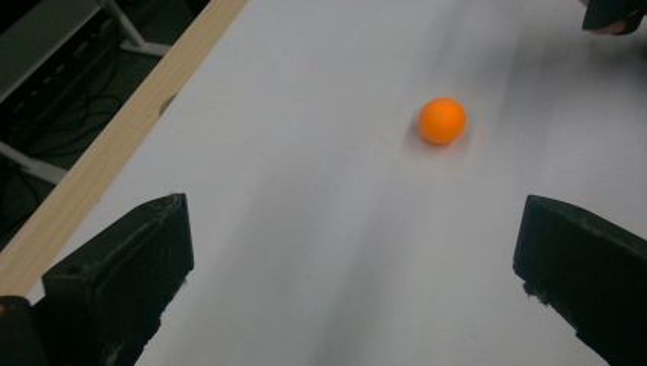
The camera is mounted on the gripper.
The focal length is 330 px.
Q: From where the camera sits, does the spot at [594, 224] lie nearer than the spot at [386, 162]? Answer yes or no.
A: Yes
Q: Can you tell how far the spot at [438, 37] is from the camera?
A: That's 37.2 centimeters.
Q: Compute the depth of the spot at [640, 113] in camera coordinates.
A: Around 28.2 centimeters.
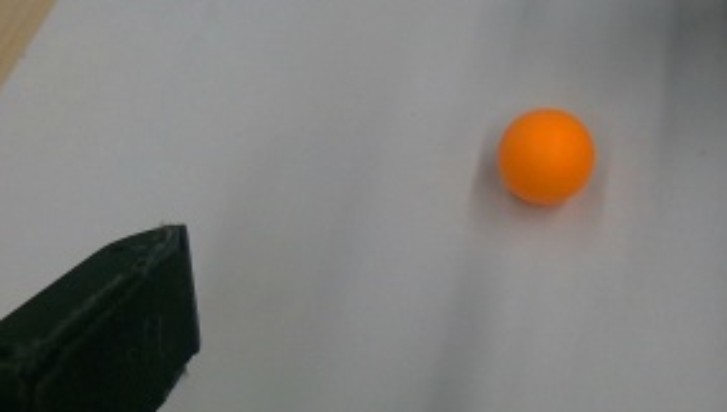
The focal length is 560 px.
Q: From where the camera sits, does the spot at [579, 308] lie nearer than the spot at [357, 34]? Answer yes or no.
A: Yes
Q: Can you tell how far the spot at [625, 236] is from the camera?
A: That's 22.7 centimeters.
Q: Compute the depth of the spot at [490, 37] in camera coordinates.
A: Around 28.5 centimeters.
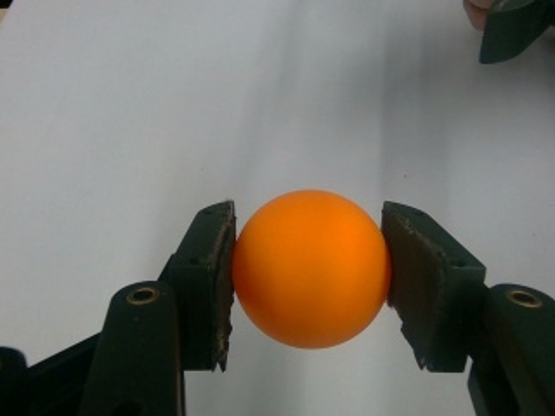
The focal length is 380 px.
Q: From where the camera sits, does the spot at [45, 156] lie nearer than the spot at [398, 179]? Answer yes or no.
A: No
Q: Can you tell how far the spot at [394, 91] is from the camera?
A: That's 26.2 centimeters.
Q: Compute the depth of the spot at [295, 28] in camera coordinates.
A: Around 29.9 centimeters.
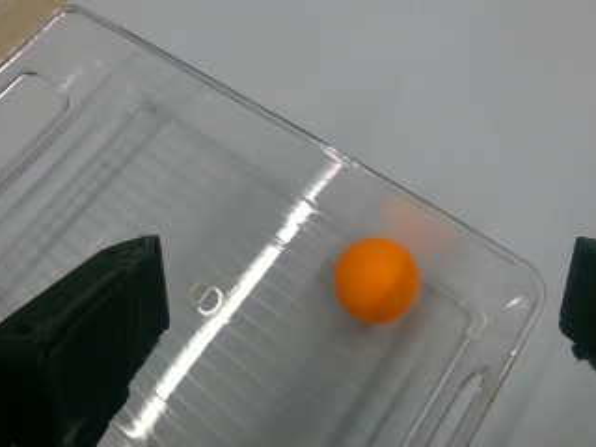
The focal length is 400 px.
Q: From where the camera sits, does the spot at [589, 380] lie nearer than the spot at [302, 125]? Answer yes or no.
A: Yes
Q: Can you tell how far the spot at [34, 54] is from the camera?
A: That's 21.5 centimeters.
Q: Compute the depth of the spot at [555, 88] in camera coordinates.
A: Around 23.4 centimeters.
